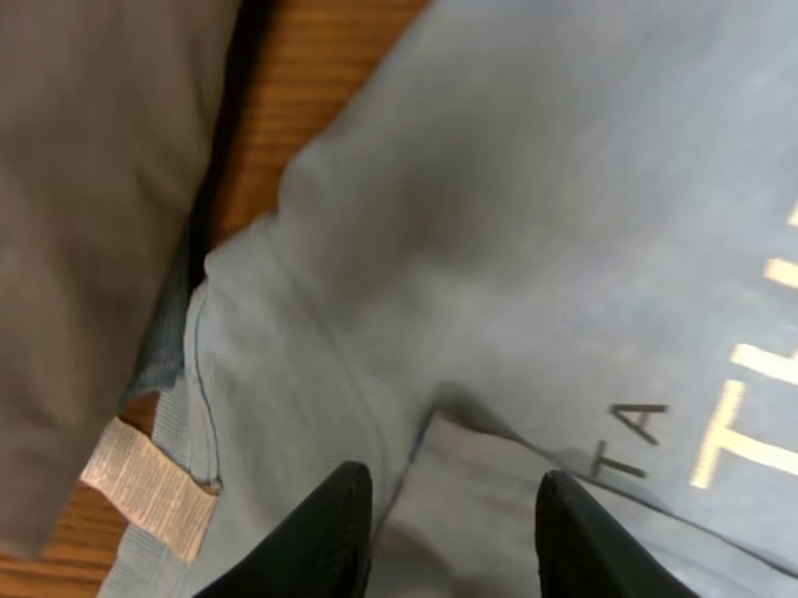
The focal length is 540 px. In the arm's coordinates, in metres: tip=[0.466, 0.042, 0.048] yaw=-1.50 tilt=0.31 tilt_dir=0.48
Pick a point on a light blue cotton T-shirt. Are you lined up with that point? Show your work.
Light blue cotton T-shirt: at (591, 198)
Going straight down, the gripper lands at: (478, 392)
Error right in the picture: about 0.027 m
Error up in the picture: about 0.051 m
Picture right, in the arm's axes = (cos(yaw), sin(yaw)) = (cos(-1.50), sin(-1.50)) = (0.071, -0.997)
Picture up, in the arm's axes = (-sin(yaw), cos(yaw)) = (0.997, 0.071)
Move = error right * picture right + error up * picture up = 0.027 * (0.071, -0.997) + 0.051 * (0.997, 0.071) = (0.053, -0.023) m
Goal = tip + move = (0.466, 0.042) + (0.053, -0.023) = (0.519, 0.019) m
Distance to move = sqrt(0.053^2 + (-0.023)^2) = 0.058 m
Lined up (within 0.02 m)? 0.058 >= 0.02, so no
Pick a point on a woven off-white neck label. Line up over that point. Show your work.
Woven off-white neck label: at (148, 482)
Going straight down, the gripper lands at: (478, 392)
Error right in the picture: about -0.101 m
Error up in the picture: about -0.036 m
Picture right, in the arm's axes = (cos(yaw), sin(yaw)) = (cos(-1.50), sin(-1.50)) = (0.071, -0.997)
Picture up, in the arm's axes = (-sin(yaw), cos(yaw)) = (0.997, 0.071)
Move = error right * picture right + error up * picture up = -0.101 * (0.071, -0.997) + (-0.036) * (0.997, 0.071) = (-0.043, 0.098) m
Goal = tip + move = (0.466, 0.042) + (-0.043, 0.098) = (0.423, 0.140) m
Distance to move = sqrt((-0.043)^2 + 0.098^2) = 0.107 m
Lined up before the move (within 0.02 m)? 0.107 >= 0.02, so no
